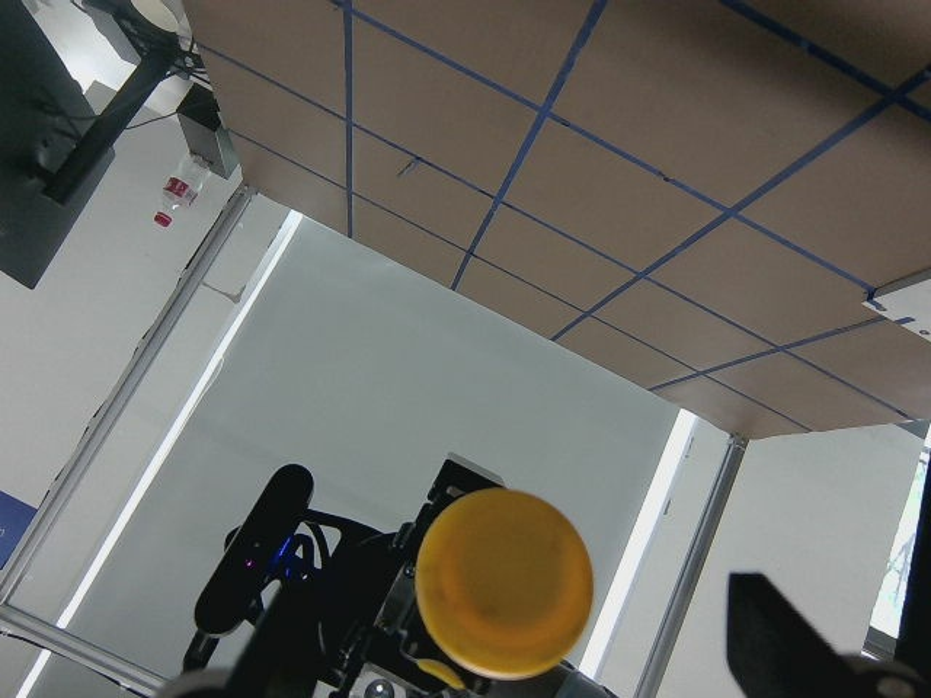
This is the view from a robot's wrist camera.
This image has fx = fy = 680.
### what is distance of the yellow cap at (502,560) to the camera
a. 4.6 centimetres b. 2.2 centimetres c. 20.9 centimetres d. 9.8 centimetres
c

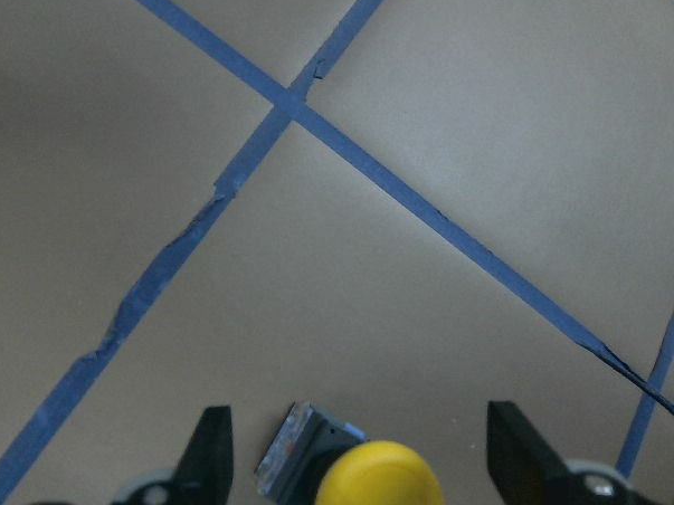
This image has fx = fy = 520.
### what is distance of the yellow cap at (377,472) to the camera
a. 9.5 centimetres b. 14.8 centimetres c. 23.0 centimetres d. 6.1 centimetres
b

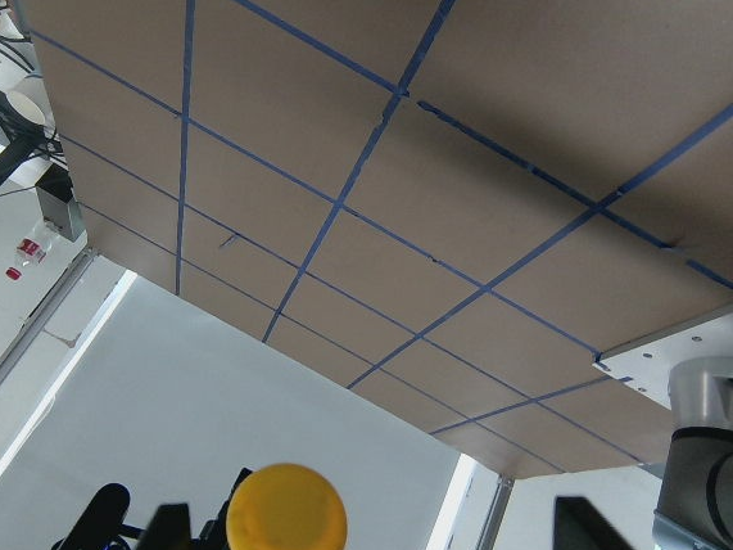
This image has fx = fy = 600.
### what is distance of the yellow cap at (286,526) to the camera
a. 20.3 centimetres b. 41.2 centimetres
a

